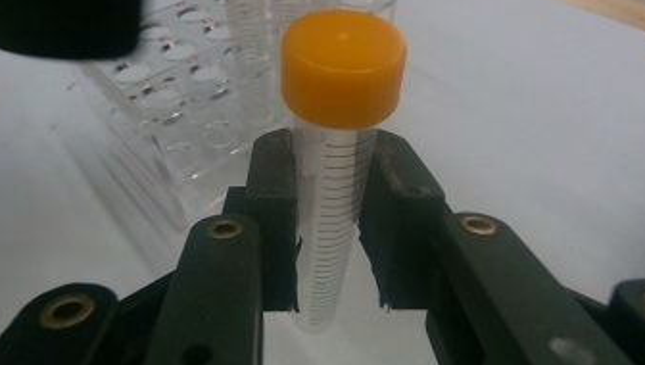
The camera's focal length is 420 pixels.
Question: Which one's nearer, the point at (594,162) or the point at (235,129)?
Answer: The point at (235,129).

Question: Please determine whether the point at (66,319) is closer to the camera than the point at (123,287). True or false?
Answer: True.

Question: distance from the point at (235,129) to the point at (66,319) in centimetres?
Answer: 15.3 centimetres.

